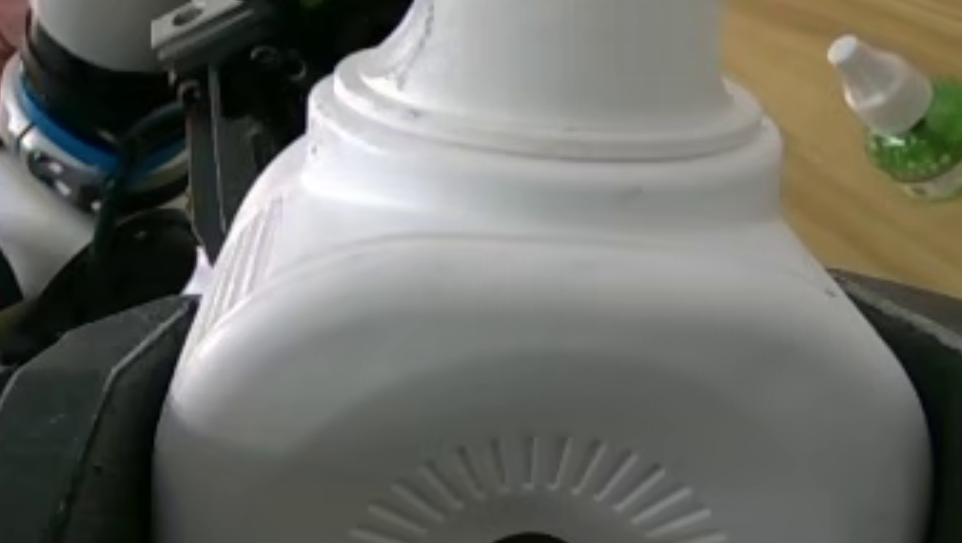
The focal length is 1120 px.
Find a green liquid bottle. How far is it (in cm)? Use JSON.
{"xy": [932, 138], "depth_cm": 42.1}
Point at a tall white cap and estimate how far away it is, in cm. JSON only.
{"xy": [886, 92], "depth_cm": 41.6}
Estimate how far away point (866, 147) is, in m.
0.478
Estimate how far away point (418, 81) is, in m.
0.081
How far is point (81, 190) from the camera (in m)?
0.353
